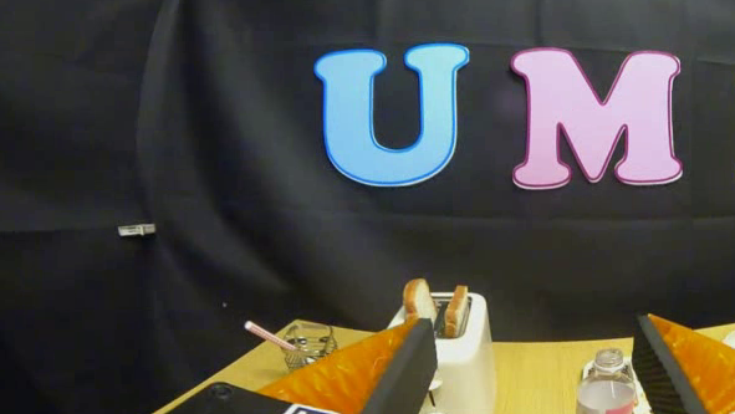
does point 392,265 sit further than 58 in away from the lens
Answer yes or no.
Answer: No.
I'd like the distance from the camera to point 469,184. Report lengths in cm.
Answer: About 74.6 cm.
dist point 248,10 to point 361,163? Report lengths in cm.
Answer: About 51.2 cm.
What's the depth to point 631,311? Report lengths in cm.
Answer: About 69.0 cm.
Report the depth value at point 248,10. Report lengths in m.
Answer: About 0.845 m.
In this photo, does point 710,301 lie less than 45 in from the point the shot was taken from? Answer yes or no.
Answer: Yes.
